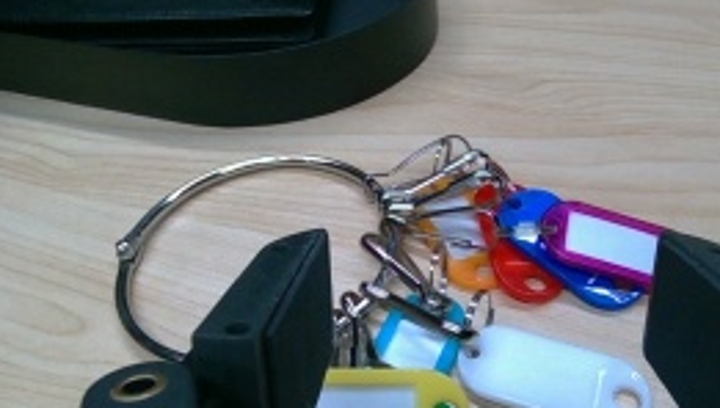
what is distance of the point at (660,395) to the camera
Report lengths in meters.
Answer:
0.135 metres
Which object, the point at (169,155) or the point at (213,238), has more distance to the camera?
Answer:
The point at (169,155)
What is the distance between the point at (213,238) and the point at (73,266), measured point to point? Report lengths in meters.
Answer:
0.043 metres
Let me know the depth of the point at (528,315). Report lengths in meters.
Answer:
0.158 metres
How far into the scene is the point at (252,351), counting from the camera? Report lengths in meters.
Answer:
0.069 metres
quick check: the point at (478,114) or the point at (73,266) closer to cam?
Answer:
The point at (73,266)
